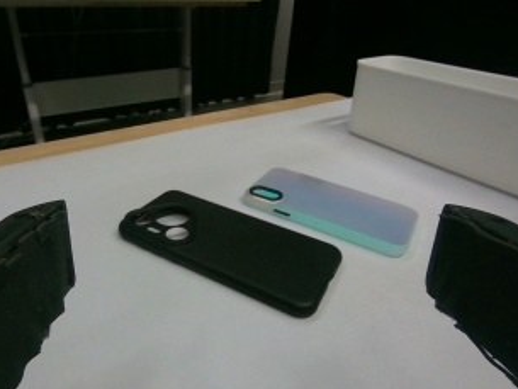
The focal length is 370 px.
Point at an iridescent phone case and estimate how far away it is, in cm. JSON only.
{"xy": [367, 219], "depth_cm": 31.9}
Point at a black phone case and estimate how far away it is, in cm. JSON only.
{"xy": [274, 264], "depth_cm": 25.9}
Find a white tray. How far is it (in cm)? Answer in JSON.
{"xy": [484, 123], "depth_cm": 37.4}
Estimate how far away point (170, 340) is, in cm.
21.4
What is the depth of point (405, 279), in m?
0.27
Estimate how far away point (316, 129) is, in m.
0.52
